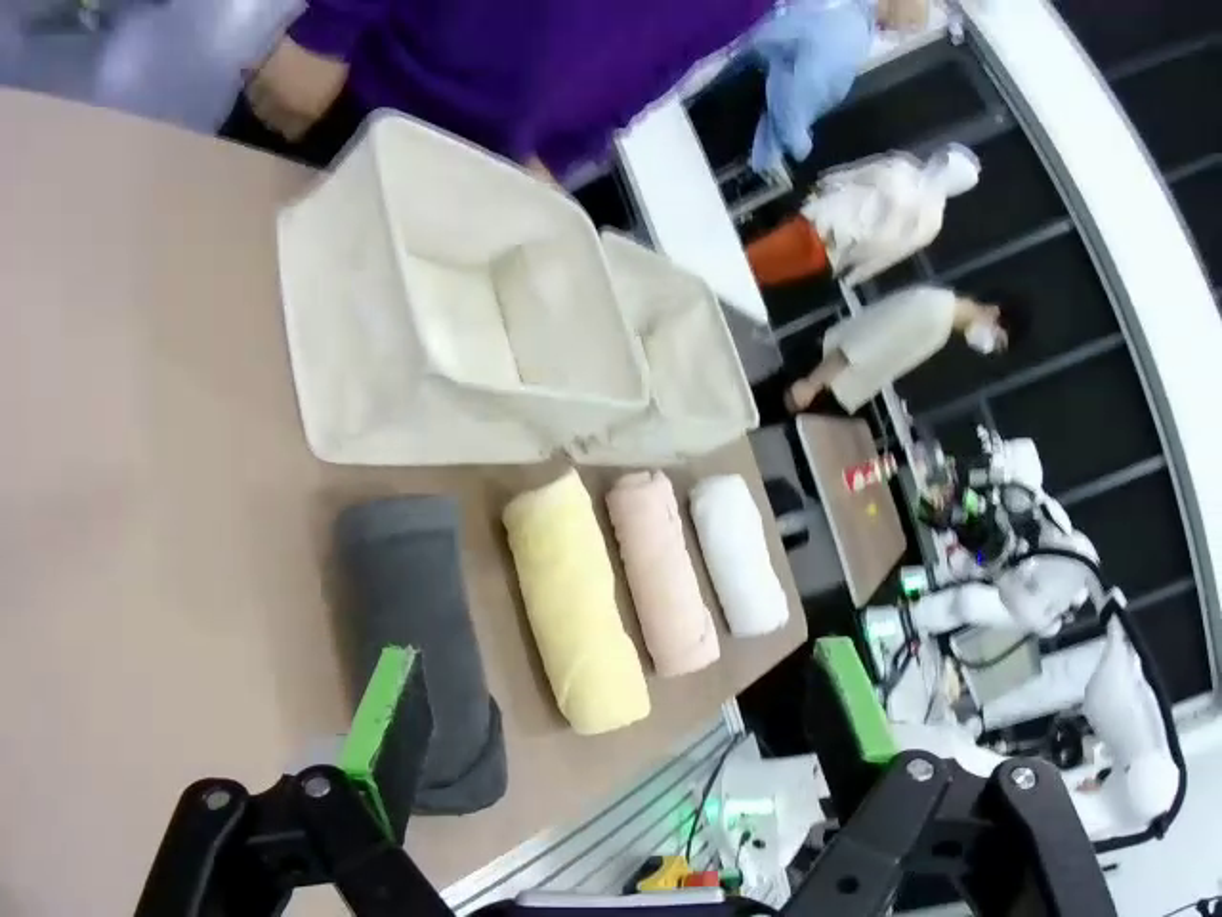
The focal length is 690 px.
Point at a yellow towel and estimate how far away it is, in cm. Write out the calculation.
Position in the image: (573, 602)
Edge pixels: (539, 488), (611, 731)
Apparent size = √((611 - 539)² + (731 - 488)²) = 253 px
Actual size ≈ 21.2 cm
Distance from the camera = focal length · actual size / apparent size = 690 · 21.2 / 253 = 57.8 cm
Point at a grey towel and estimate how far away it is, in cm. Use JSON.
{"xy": [421, 631], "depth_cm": 40.1}
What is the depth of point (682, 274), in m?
0.867
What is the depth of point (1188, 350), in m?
2.880
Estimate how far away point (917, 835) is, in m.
0.082
